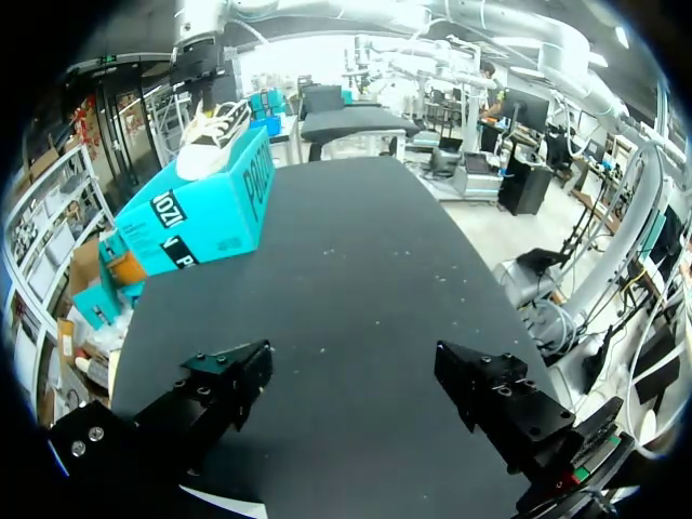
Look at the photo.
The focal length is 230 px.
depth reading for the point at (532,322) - 29 inches
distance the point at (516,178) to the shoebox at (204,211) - 90 inches
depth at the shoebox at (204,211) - 12 inches
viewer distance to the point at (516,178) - 63 inches
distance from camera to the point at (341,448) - 7 inches
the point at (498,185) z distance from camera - 69 inches
